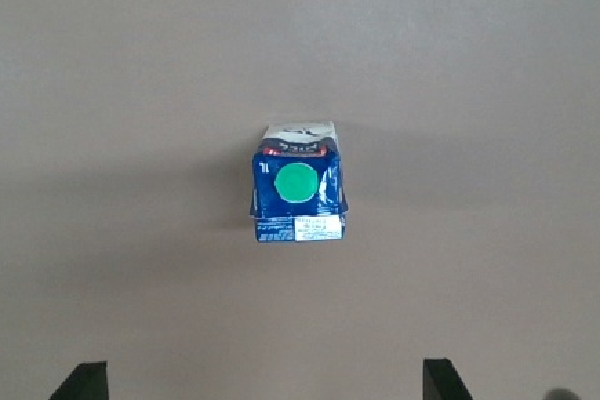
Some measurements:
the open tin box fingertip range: not in view
